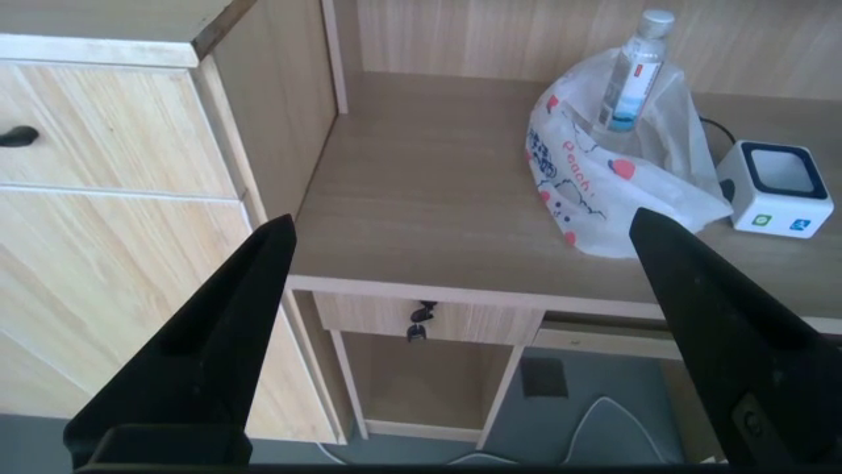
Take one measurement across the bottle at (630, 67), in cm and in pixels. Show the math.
Real span ≈ 4.9 cm
Endpoints: (617, 62), (654, 78)
Span in pixels = √((654 − 617)² + (78 − 62)²) = 40 px
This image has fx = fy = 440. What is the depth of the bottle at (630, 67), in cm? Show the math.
Depth = focal length × real span ÷ span in pixels = 440 × 4.9 ÷ 40 = 53.9 cm
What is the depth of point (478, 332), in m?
0.560
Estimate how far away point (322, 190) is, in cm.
55.9
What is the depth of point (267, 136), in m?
0.428
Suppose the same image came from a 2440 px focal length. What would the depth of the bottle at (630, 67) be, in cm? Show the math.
Depth = focal length × real span ÷ span in pixels = 2440 × 4.9 ÷ 40 = 298.9 cm
